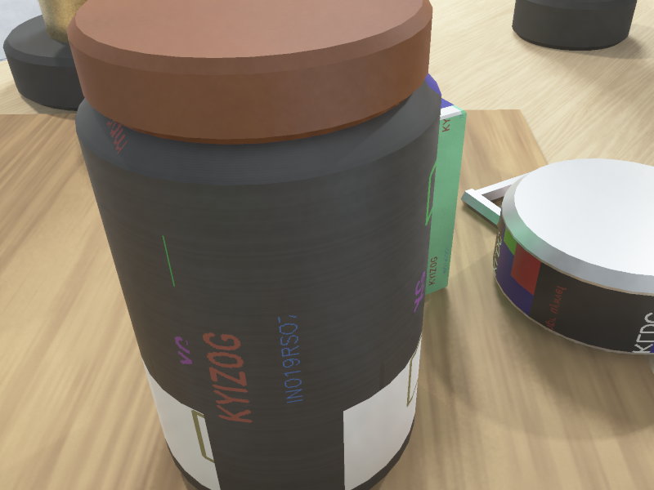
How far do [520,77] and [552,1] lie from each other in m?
0.076

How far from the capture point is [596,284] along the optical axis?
0.657ft

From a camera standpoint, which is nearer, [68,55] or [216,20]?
[216,20]

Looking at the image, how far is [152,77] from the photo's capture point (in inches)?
3.93

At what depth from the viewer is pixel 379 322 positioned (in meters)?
0.136

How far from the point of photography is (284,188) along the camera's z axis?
0.106 m

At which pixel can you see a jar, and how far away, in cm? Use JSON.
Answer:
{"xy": [267, 224], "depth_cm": 11.0}

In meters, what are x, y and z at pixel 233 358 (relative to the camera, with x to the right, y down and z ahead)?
(-0.020, 0.024, 0.131)

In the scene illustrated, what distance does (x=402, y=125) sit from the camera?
11.6cm

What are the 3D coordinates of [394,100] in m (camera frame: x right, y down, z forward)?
(0.012, -0.026, 0.112)

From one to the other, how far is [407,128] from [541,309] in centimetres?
12.7

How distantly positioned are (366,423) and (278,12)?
0.096 m

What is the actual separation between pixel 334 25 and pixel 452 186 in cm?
11.9

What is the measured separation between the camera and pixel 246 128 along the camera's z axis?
0.102m

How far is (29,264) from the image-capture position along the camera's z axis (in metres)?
0.268

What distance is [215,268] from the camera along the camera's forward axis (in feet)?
0.382

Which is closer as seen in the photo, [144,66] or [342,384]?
[144,66]

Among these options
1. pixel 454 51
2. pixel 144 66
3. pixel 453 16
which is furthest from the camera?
pixel 453 16
